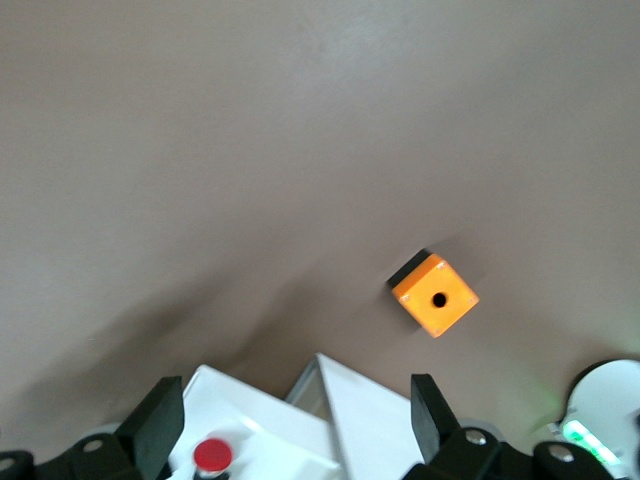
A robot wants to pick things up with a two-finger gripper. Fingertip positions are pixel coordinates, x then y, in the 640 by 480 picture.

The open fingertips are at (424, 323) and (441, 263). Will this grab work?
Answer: No

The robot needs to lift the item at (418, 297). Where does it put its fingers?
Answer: [[404, 313], [455, 268]]

